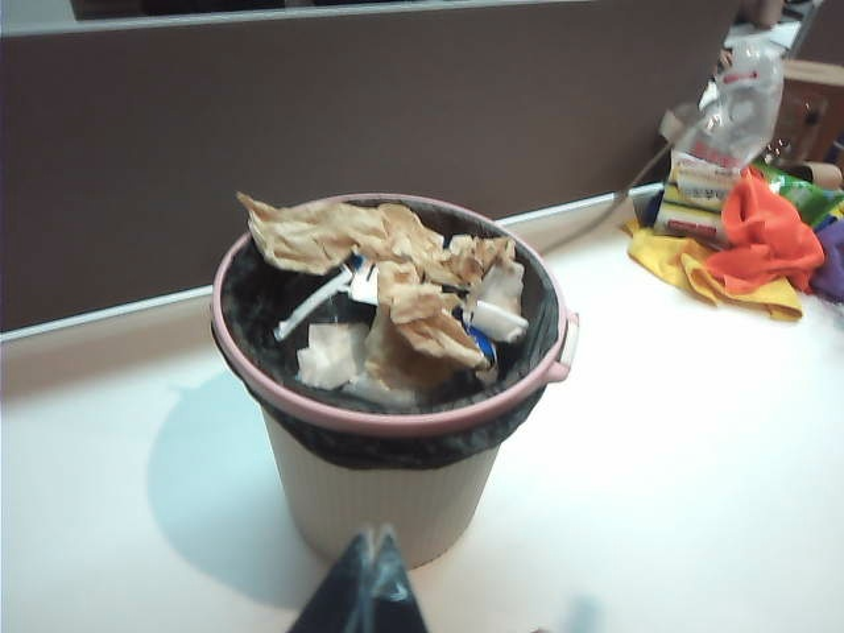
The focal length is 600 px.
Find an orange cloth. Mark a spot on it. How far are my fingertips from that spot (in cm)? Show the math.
Where the fingertips would meet: pixel (374, 558), depth: about 9.5 cm
Orange cloth: pixel (769, 236), depth: about 87.3 cm
Forward = object depth - fingertip depth = 87.3 - 9.5 = 77.8 cm
Right of the fingertips: about 49.7 cm
Down from the fingertips: about -15.6 cm
Distance = sqrt(forward^2 + right^2 + down^2) = sqrt(77.8^2 + 49.7^2 + (-15.6)^2) = 93.6 cm
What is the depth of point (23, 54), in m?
0.518
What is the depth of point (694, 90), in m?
0.956
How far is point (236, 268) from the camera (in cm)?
43.0
